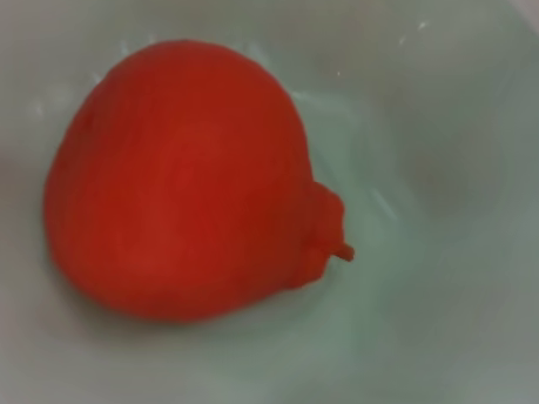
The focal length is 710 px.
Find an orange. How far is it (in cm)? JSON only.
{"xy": [184, 197], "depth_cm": 18.1}
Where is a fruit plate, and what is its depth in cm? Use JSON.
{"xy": [477, 345], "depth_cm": 23.3}
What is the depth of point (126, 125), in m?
0.187
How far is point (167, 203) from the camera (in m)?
0.181
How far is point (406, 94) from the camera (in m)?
0.277
